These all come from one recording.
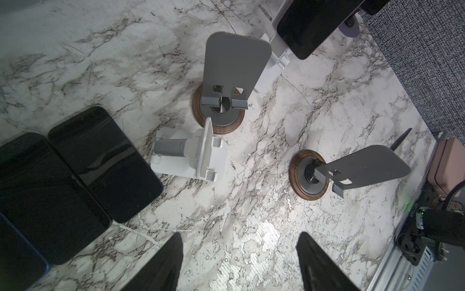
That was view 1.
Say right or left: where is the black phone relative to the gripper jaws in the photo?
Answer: Left
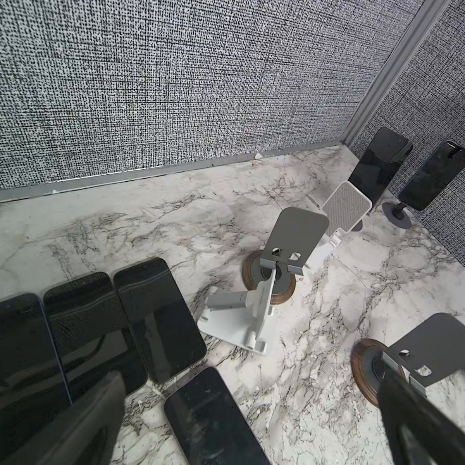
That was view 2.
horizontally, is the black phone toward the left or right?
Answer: Left
